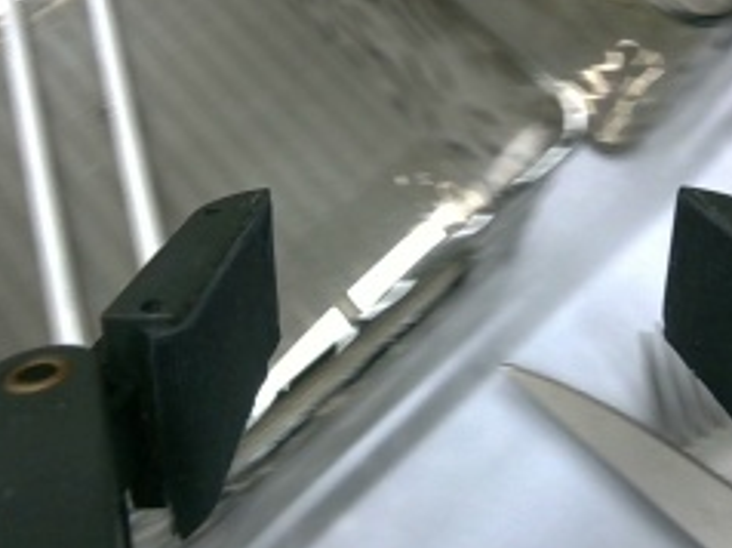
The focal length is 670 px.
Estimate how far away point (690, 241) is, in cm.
9.5
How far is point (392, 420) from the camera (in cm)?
19.4
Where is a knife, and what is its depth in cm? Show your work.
Pixel: (721, 518)
Edges: (643, 495), (673, 448)
Apparent span = sqrt((673 - 643)^2 + (495 - 448)^2) = 56 px
Actual span ≈ 1.5 cm
Distance from the camera = focal length * actual span / apparent span = 670 * 1.5 / 56 = 17.9 cm
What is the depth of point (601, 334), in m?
0.204
